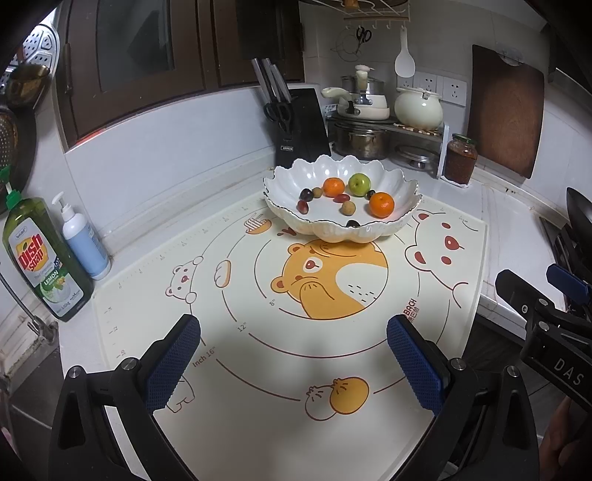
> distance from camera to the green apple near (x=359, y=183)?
Somewhere near 0.433 m.
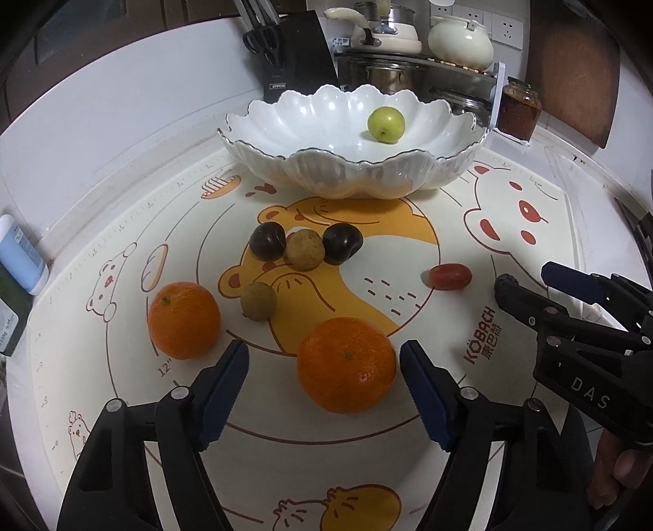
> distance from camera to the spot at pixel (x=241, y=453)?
Somewhere near 0.102 m.
